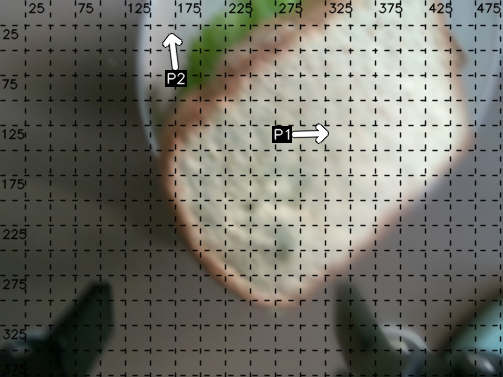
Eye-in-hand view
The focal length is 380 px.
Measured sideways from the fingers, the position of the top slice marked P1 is 39 mm right.
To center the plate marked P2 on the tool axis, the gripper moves 24 mm left and 111 mm up.
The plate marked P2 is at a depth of 168 mm.
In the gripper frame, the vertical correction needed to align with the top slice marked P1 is 69 mm up.
